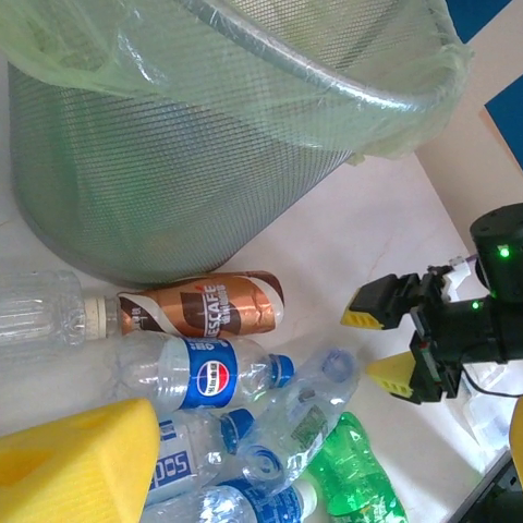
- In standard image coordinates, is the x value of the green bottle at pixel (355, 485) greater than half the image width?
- yes
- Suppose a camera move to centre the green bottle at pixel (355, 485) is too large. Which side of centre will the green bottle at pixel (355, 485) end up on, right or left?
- left
